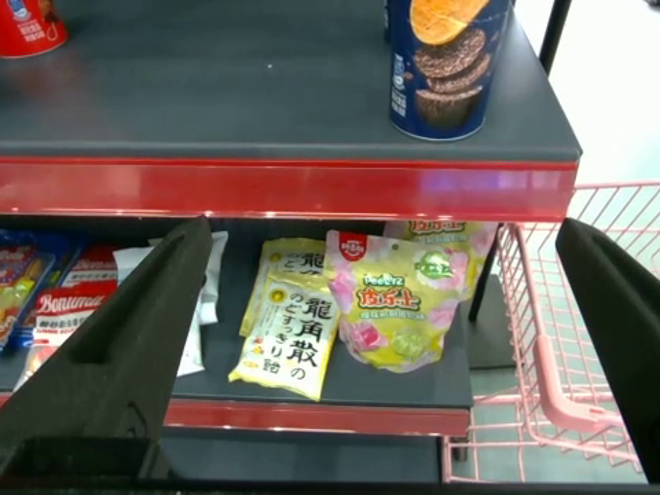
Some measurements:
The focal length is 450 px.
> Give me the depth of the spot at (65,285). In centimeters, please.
72 centimeters.
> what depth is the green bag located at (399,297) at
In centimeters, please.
55 centimeters.
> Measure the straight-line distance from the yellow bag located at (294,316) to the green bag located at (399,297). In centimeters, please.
18 centimeters.
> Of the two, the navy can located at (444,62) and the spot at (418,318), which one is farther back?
The spot at (418,318).
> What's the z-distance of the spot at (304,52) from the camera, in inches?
16 inches.
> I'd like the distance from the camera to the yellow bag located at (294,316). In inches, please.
26 inches.
